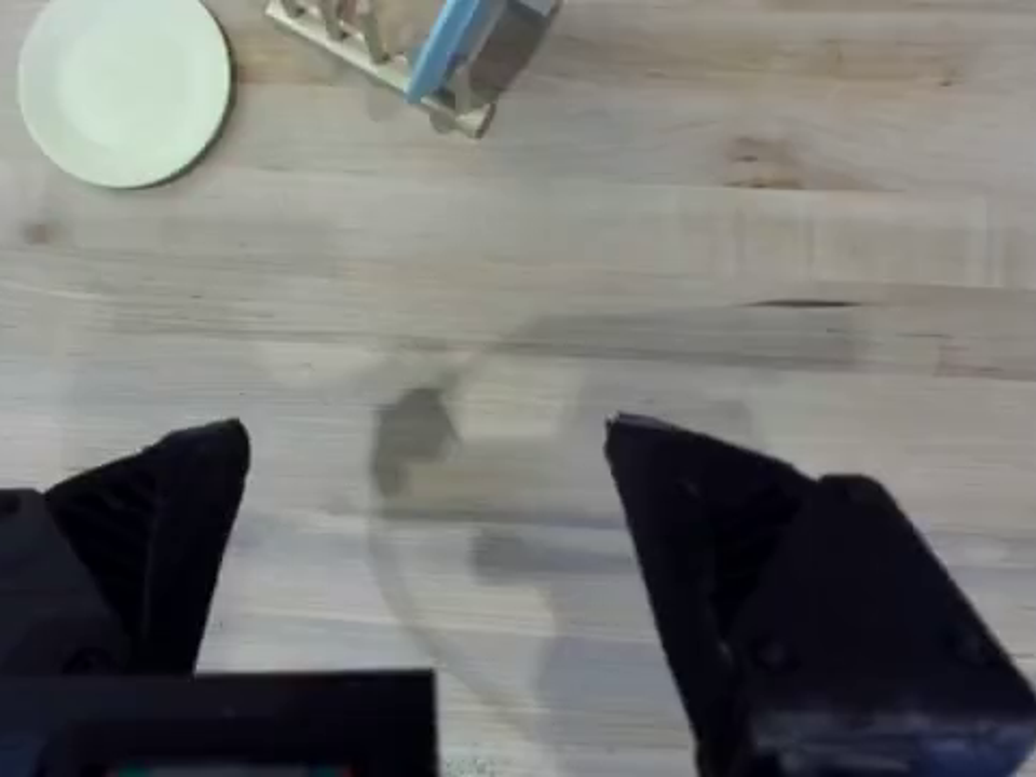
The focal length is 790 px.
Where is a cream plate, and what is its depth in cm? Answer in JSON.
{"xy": [121, 57], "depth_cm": 42.3}
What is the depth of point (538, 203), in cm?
41.0
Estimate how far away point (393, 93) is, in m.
0.415
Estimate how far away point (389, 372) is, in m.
0.415
